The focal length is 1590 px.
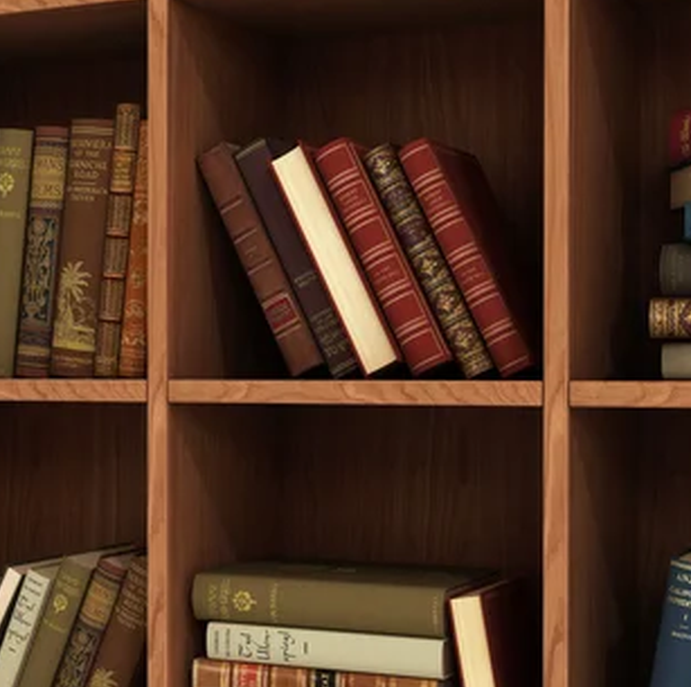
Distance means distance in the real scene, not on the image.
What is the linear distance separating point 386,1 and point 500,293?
13.7 inches

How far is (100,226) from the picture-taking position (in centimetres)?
171

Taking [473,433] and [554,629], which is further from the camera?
[473,433]

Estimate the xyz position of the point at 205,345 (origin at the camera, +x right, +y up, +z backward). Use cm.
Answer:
(-15, 0, -167)

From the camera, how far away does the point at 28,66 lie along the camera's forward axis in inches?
78.8

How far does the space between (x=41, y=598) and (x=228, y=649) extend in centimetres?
24

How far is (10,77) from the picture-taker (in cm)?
202

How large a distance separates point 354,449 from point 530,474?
8.2 inches

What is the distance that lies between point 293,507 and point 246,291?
0.27 meters

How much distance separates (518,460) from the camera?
5.75ft

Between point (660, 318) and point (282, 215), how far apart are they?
39cm

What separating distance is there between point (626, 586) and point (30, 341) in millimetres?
688

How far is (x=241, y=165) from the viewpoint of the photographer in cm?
163

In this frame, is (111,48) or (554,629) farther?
(111,48)

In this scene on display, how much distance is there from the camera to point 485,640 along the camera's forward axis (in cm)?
152

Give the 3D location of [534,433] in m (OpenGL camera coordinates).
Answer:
(0.21, -0.10, -1.75)

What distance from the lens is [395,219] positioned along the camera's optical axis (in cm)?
156

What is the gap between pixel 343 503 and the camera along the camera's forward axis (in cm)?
183

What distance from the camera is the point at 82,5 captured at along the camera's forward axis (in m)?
1.66

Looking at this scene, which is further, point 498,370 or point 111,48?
point 111,48

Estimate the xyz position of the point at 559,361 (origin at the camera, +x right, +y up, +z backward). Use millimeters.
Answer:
(191, -16, -1444)
